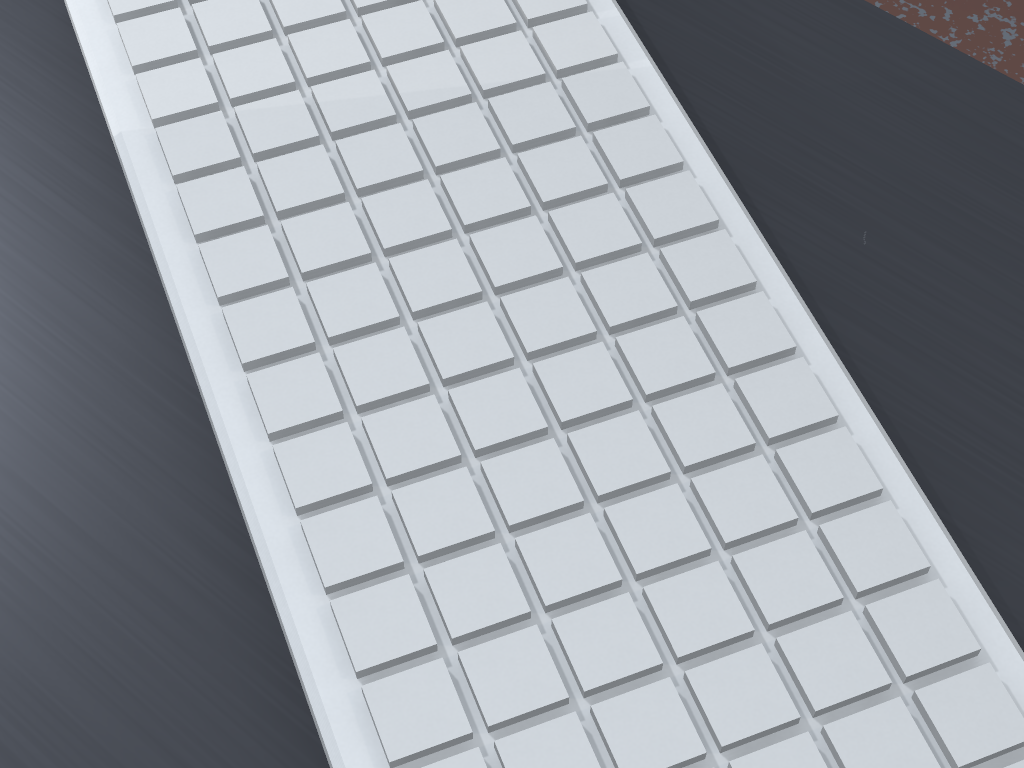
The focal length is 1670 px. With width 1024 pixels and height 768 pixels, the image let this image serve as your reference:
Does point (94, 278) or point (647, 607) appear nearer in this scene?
point (647, 607)

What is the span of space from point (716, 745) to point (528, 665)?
0.037m

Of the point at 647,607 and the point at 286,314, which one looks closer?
the point at 647,607

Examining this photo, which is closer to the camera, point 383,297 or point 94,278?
point 383,297

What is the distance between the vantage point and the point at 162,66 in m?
0.405

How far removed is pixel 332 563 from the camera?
0.323 m

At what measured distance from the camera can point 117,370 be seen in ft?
1.215

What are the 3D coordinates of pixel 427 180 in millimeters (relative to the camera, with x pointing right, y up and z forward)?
(-19, 46, 381)

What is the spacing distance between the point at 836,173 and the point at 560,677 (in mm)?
159

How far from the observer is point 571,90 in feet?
1.305

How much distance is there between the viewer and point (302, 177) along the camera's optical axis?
1.250 feet

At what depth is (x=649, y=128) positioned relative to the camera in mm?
391

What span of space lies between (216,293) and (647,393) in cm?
9.6

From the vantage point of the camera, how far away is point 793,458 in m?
0.338

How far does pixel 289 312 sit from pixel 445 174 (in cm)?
5.2

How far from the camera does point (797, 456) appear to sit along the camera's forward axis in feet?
1.109

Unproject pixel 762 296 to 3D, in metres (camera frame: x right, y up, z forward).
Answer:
(0.054, 0.019, 0.362)
